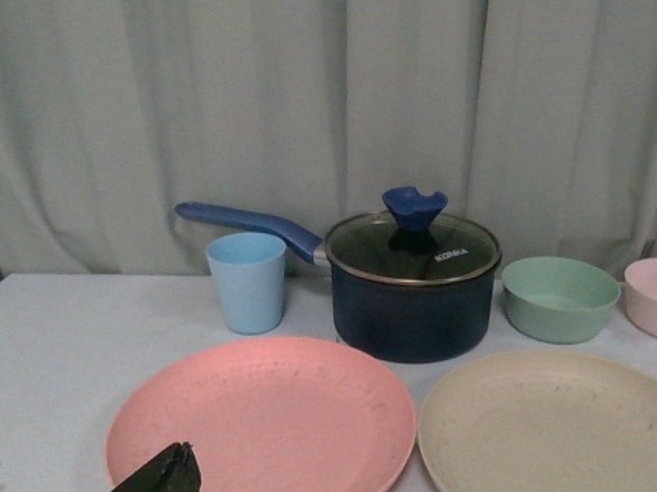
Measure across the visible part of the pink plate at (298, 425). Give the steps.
Real size ≈ 21.7 cm
Edge pixels: (106, 443), (413, 443)
Apparent size = 413 − 106 = 307 px
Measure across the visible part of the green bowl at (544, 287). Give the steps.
Real size ≈ 11.2 cm
Edge pixels: (504, 299), (617, 299)
Apparent size = 617 − 504 = 113 px
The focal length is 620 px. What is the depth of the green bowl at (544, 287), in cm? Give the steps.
Depth = focal length × real size ÷ apparent size = 620 × 11.2 ÷ 113 = 61.5 cm
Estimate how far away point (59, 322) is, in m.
0.623
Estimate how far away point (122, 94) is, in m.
0.577
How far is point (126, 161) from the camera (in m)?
0.617
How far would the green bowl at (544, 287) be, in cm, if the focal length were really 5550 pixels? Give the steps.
Depth = focal length × real size ÷ apparent size = 5550 × 11.2 ÷ 113 = 550.1 cm
